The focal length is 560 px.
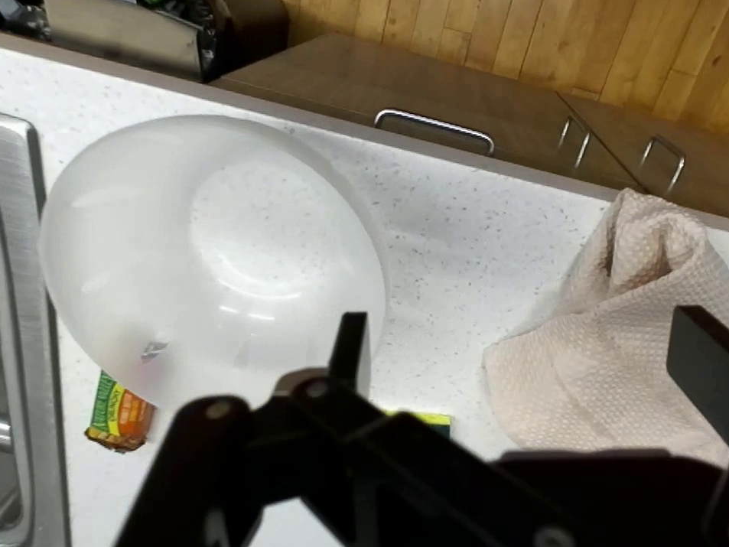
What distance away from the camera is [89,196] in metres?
0.337

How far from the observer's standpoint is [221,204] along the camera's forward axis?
0.394m

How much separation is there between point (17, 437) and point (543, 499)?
565 millimetres

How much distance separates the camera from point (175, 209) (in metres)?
0.390

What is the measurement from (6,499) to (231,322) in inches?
13.99

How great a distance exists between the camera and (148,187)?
0.369m

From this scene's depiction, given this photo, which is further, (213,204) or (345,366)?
(213,204)

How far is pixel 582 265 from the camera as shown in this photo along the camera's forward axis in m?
0.381

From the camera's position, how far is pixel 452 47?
1094mm

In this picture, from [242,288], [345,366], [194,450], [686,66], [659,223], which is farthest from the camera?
[686,66]

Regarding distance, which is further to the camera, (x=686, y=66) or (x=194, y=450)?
(x=686, y=66)

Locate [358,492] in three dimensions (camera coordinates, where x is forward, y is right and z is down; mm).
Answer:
(98, -1, 38)

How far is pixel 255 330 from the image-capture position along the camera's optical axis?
430mm

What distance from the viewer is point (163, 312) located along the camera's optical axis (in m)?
0.409

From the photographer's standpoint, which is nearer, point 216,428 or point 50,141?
point 216,428

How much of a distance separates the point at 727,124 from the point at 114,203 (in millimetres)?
1165

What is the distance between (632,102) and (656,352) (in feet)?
2.816

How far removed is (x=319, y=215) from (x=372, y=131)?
66 mm

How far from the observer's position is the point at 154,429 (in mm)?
509

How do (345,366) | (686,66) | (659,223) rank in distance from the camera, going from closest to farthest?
(345,366), (659,223), (686,66)

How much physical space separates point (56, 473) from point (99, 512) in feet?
0.204

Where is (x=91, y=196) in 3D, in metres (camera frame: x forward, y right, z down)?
(0.338, -0.156, -0.044)

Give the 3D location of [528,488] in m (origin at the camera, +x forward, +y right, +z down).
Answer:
(0.079, 0.024, 0.031)
